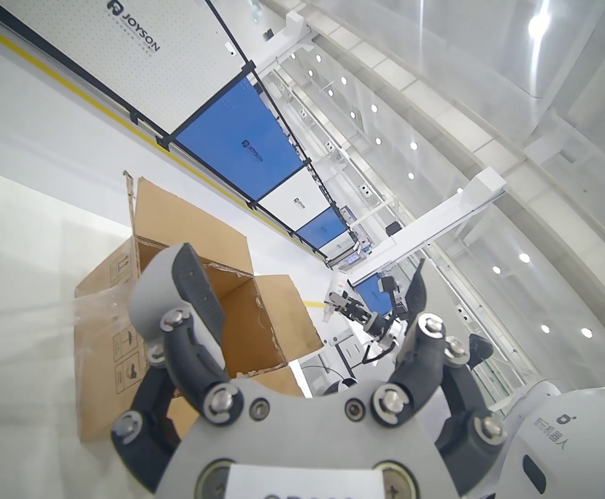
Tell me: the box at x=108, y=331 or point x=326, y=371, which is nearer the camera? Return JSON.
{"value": "box at x=108, y=331"}
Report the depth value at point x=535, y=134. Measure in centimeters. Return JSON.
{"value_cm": 569.2}
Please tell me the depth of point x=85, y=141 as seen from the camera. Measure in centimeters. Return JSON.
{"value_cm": 140.2}
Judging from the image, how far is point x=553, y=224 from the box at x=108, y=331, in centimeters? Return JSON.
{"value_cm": 822.4}
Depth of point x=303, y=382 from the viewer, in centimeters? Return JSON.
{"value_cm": 80.0}
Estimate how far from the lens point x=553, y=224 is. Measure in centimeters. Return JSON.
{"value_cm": 515.1}
